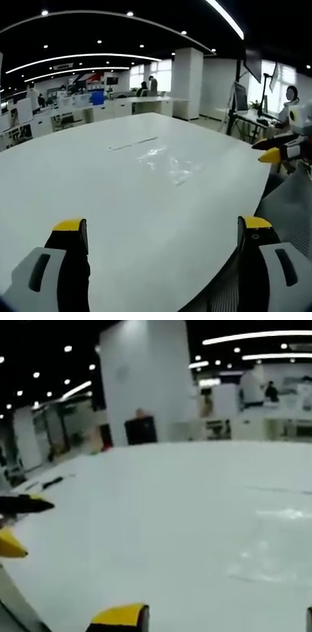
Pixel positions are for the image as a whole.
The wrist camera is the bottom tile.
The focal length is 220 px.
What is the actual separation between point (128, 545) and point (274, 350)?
5.64 m

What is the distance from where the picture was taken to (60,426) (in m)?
5.08

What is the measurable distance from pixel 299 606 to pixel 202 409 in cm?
267.2

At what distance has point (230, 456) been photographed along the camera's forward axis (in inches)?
36.64

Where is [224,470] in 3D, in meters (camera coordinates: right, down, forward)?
(0.244, -0.020, 0.774)

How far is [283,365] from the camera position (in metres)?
4.29

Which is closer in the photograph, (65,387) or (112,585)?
(112,585)

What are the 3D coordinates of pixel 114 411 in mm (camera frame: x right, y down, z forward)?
(-619, -896, 3046)

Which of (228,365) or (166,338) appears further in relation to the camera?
(228,365)

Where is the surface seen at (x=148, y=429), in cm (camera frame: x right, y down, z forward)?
(-10.9, -56.6, 272.6)

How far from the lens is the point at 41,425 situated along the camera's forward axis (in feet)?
15.85

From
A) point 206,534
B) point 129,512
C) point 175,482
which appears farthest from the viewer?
point 175,482

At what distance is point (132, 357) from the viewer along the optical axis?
2.64 meters

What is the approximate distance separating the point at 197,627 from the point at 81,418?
211.66 inches

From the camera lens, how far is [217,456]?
3.162 feet

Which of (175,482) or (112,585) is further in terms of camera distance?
(175,482)

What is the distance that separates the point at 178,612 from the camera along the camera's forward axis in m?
0.27

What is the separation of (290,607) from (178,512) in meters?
0.37

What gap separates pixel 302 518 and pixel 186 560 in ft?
0.88

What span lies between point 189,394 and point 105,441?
1.37 meters

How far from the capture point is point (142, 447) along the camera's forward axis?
1527mm

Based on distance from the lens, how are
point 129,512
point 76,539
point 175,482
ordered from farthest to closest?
point 175,482 → point 129,512 → point 76,539

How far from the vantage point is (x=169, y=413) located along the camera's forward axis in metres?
2.84
